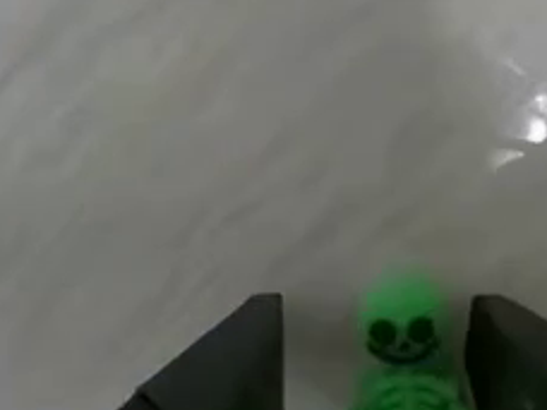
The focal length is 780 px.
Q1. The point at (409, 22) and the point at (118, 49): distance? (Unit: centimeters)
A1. About 4 centimeters apart.

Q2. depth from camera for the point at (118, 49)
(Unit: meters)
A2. Maybe 0.11 meters.

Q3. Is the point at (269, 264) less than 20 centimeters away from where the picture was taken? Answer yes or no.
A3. yes

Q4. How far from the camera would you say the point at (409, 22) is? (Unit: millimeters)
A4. About 101 millimeters from the camera.

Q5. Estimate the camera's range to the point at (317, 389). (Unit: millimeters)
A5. Maybe 107 millimeters.

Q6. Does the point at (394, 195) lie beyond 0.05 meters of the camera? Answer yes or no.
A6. yes

